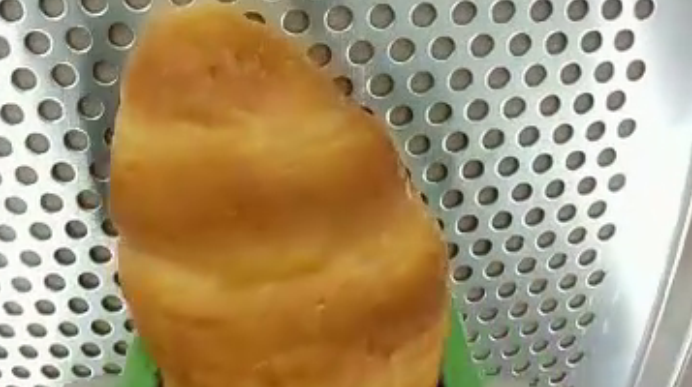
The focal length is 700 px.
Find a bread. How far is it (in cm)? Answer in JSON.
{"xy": [285, 260], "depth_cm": 9.9}
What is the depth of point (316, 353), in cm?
9.9
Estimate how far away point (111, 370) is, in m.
0.163
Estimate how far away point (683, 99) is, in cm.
14.4
